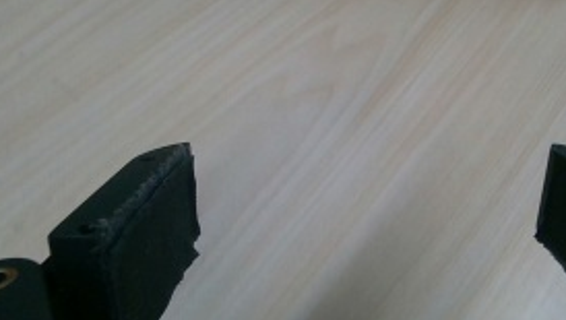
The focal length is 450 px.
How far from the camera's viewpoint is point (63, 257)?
67 millimetres

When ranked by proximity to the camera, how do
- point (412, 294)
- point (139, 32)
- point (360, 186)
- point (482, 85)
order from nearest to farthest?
point (412, 294) → point (360, 186) → point (482, 85) → point (139, 32)

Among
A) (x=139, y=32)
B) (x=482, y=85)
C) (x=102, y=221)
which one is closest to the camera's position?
(x=102, y=221)

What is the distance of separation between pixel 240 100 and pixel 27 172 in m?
0.091

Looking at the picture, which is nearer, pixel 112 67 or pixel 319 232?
pixel 319 232

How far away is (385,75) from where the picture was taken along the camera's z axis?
0.207 m

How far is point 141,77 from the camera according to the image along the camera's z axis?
0.701 ft

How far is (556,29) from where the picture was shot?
216 mm

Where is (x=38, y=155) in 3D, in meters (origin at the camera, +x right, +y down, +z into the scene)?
(-0.101, -0.002, 0.197)

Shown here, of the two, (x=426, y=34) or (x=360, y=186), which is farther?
(x=426, y=34)

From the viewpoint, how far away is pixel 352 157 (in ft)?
0.617

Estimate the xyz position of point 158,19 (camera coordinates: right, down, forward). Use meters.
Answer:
(-0.063, -0.071, 0.231)

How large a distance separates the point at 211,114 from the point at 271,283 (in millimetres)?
79

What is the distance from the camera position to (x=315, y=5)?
0.231m

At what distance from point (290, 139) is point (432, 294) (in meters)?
0.084

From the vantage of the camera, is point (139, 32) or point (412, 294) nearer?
point (412, 294)

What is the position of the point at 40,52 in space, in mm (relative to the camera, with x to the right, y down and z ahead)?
(-115, -52, 224)

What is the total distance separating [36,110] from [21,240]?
0.060 meters

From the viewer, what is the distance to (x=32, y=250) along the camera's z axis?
17.7 centimetres

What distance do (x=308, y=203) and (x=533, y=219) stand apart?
9.0 cm

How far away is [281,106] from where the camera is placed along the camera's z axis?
0.202 meters

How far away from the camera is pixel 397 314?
0.519 ft

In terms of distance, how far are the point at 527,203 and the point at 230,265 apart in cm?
12.1
